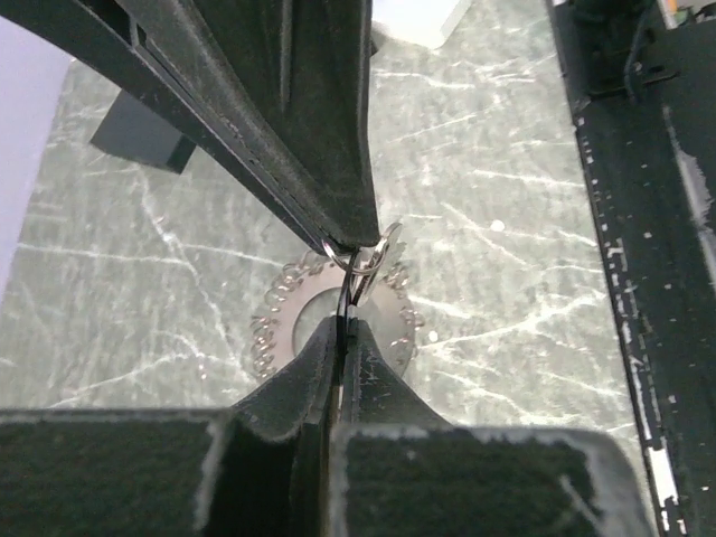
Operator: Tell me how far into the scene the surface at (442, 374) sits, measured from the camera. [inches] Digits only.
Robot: 14.8
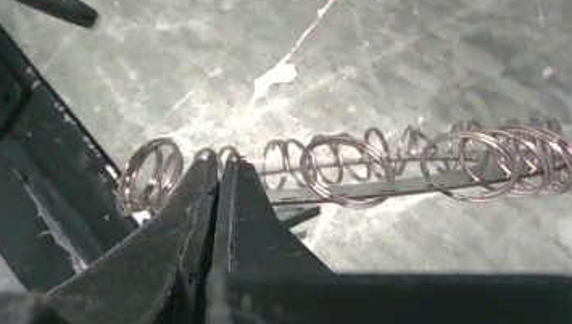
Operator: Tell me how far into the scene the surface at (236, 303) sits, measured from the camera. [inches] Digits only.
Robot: 1.3
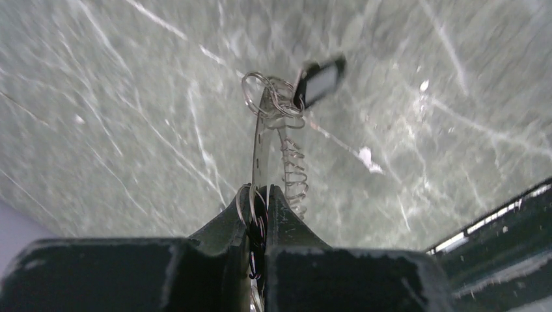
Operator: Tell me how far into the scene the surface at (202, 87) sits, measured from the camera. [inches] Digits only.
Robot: 11.2
